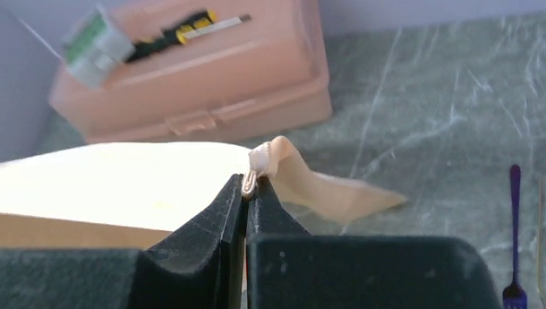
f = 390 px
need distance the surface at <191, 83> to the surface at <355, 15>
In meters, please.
Around 0.331 m
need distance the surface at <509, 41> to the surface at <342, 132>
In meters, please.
Around 0.299 m
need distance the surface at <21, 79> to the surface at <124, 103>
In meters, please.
Around 0.464 m
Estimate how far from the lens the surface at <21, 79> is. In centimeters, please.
Around 85.4 cm
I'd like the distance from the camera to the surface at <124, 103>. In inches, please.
Around 22.2 in
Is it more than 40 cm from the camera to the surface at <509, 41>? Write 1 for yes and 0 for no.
1
